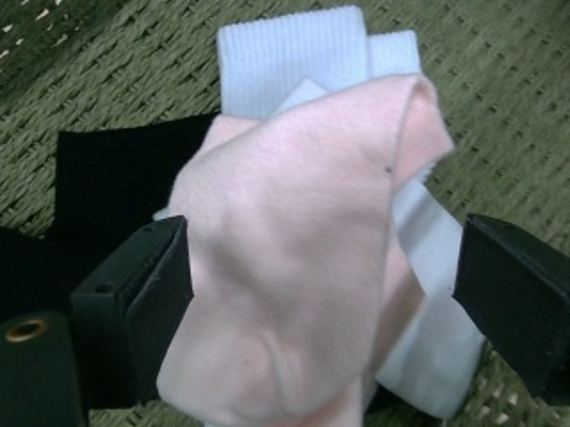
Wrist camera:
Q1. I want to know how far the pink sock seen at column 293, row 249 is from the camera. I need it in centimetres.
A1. 12.3 cm

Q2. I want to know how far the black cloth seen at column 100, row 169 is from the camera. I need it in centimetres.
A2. 17.0 cm

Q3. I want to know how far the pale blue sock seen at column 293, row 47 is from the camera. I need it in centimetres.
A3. 17.9 cm

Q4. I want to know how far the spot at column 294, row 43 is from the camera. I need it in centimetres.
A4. 17.9 cm

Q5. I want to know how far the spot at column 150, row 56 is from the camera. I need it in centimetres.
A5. 18.9 cm

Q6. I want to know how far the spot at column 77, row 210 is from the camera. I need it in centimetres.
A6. 16.6 cm

